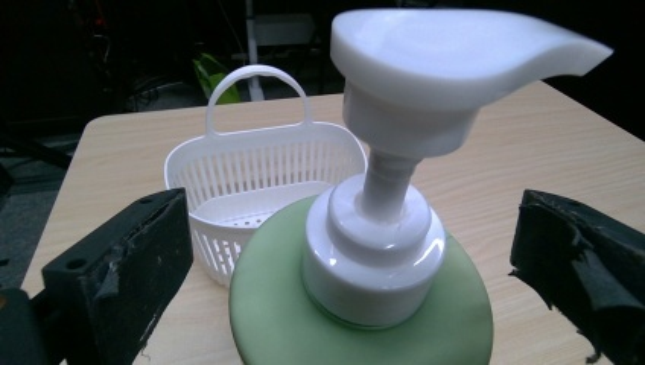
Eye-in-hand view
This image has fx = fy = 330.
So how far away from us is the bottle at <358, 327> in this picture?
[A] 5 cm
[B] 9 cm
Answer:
B
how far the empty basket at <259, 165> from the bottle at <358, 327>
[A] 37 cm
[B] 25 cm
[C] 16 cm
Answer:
B
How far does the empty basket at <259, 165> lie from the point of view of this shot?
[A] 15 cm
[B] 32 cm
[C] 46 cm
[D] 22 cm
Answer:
B
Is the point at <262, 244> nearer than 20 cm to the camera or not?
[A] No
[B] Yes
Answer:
B
